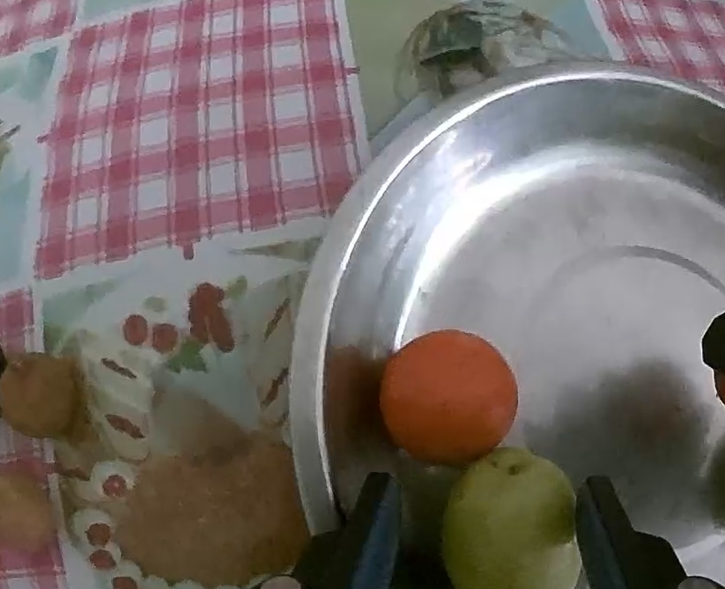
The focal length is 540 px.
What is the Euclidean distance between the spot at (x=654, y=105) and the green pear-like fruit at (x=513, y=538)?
Going straight from the spot at (x=654, y=105) to the green pear-like fruit at (x=513, y=538) covers 15.7 centimetres.
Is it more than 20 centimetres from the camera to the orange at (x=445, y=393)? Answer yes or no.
No
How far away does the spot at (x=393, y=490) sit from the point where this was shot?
The camera is separated from the spot at (x=393, y=490) by 11.0 centimetres.
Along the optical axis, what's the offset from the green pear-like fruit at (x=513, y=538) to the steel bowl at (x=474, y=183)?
The additional distance from the camera to the steel bowl at (x=474, y=183), beyond the green pear-like fruit at (x=513, y=538), is 5.8 centimetres.
